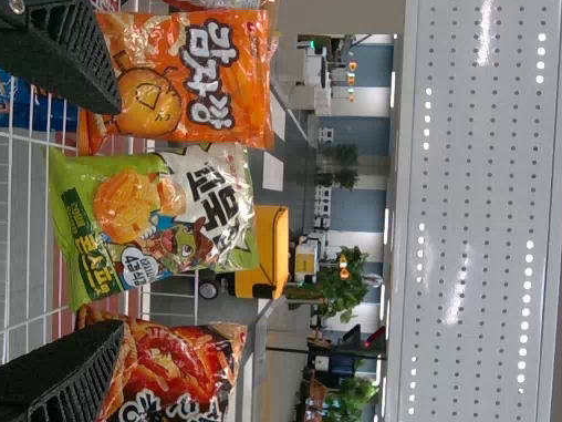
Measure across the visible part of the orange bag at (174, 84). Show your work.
Physical span ≈ 13.2 cm
Edge pixels: (173, 15), (176, 141)
Span in pixels = √((176 - 173)² + (141 - 15)²) = 126 px
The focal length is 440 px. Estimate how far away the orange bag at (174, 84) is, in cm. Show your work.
Depth = focal length × physical span / span in pixels = 440 × 13.2 / 126 = 46.1 cm
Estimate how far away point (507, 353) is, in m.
0.517
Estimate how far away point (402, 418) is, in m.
0.532
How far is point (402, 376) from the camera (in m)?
0.529
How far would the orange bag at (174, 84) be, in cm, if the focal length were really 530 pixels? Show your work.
Depth = focal length × physical span / span in pixels = 530 × 13.2 / 126 = 55.5 cm
